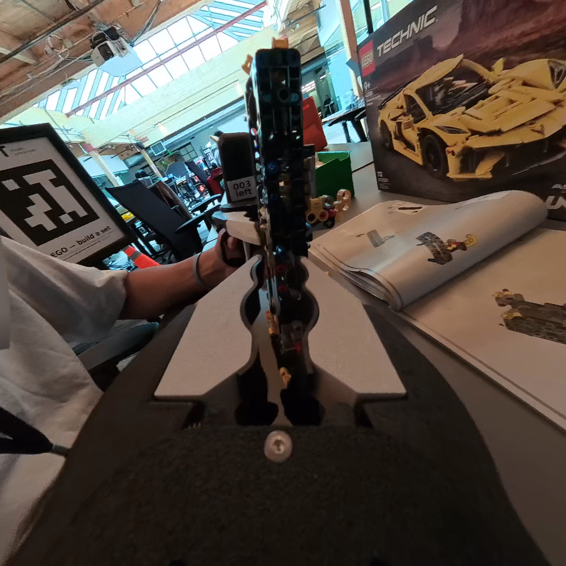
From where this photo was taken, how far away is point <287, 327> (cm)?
Somewhere near 17cm.
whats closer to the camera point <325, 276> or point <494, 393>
point <325, 276>
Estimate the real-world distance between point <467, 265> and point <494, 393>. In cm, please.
About 13cm.
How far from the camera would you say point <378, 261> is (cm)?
I'd estimate 29cm.
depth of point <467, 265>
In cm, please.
Approximately 25cm.
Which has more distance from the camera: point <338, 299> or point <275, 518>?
Looks like point <338, 299>.
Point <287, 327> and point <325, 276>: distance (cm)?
That's roughly 7cm.
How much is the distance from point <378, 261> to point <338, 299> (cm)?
Straight line: 22cm.
